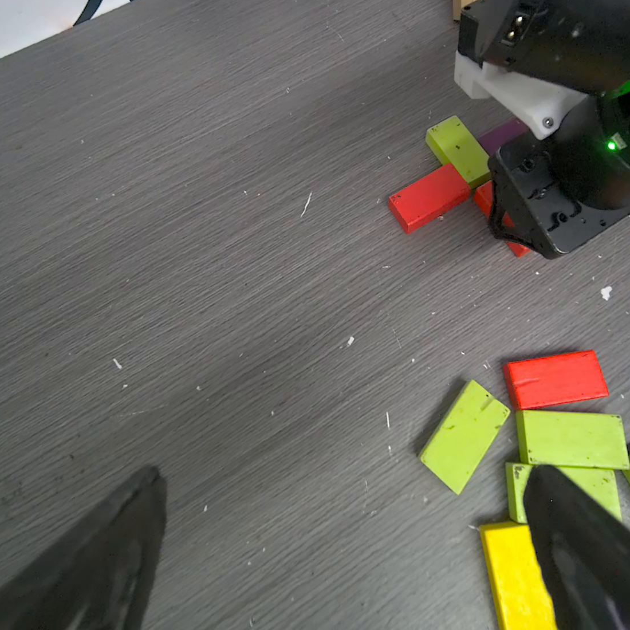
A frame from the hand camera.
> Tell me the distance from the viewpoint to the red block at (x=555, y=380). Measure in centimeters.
24.9 cm
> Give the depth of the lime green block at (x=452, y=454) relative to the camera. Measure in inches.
9.3 in
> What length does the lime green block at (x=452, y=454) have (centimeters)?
5.8 cm
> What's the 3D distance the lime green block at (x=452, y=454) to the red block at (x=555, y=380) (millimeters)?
81 mm
